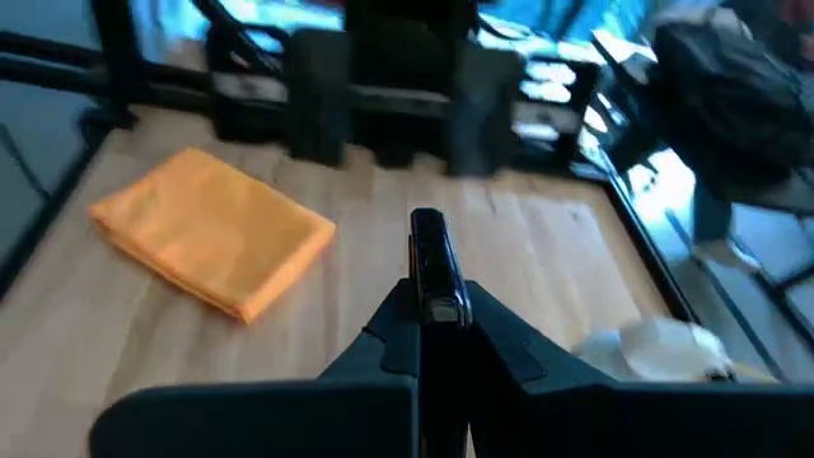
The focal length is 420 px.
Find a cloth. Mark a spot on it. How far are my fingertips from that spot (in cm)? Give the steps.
Where the fingertips would meet: pixel (446, 299), depth ≈ 10.9 cm
Cloth: pixel (213, 229), depth ≈ 42.3 cm
Forward = object depth − fingertip depth = 42.3 − 10.9 = 31.4 cm
Right of the fingertips ≈ -20.9 cm
Down from the fingertips ≈ -1.8 cm
Distance = √(forward² + right² + down²) = √(31.4² + (-20.9)² + (-1.8)²) = 37.8 cm
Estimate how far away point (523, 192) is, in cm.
64.2
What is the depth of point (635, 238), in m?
0.64
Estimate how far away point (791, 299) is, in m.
2.06
